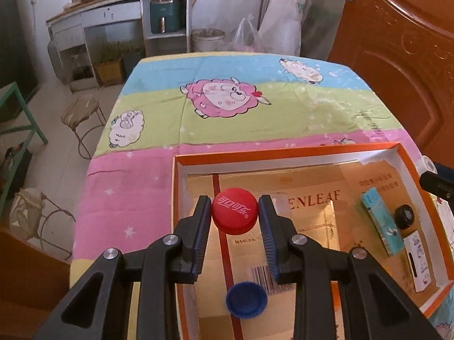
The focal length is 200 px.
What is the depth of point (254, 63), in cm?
38.6
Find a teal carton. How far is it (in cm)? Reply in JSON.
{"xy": [382, 220], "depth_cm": 16.2}
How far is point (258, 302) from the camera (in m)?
0.116
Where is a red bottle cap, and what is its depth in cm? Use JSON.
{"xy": [234, 212], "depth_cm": 11.5}
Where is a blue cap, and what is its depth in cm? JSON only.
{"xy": [246, 299], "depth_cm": 11.7}
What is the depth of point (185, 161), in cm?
18.2
